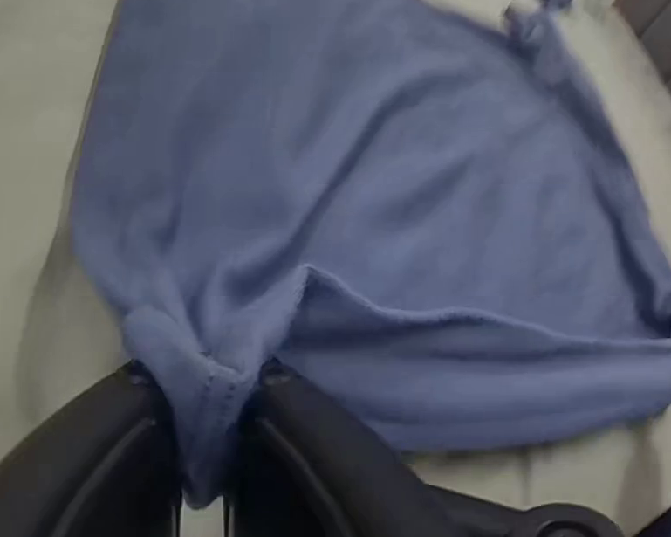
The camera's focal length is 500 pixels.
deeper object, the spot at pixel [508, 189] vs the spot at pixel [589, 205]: spot at pixel [589, 205]
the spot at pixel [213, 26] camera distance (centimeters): 27.6
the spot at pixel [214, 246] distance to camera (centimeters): 22.5
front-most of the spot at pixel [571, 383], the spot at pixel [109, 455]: spot at pixel [109, 455]
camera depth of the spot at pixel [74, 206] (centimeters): 19.3
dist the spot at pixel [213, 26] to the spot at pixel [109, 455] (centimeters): 27.7
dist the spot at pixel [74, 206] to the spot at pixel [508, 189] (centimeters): 32.0
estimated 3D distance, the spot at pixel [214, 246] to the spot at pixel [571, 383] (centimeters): 23.9
